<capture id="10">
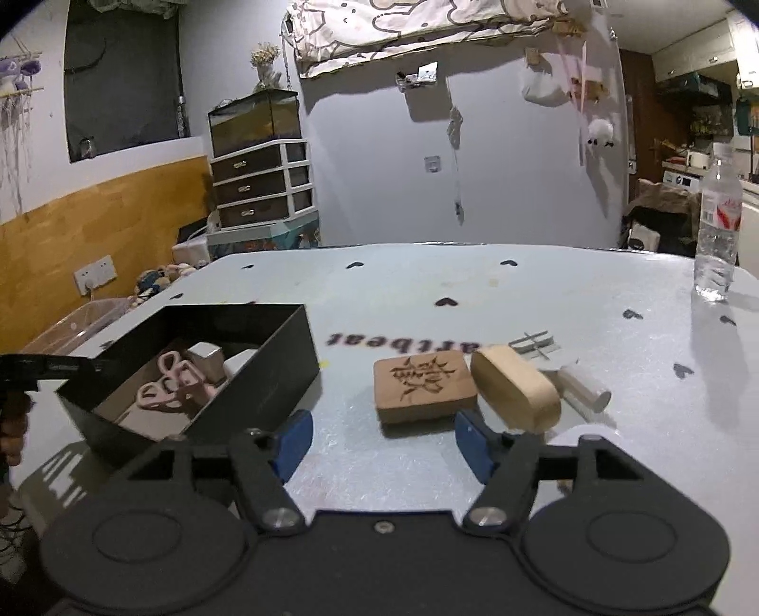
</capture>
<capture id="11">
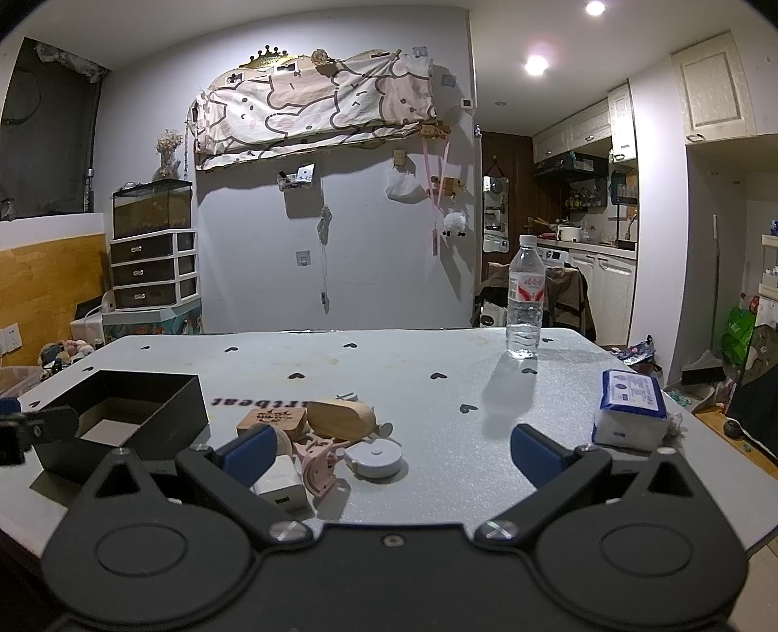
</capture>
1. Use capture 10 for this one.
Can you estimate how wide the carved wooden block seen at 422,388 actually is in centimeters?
7.4 cm
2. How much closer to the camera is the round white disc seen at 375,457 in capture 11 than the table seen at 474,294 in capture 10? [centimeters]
9.2 cm
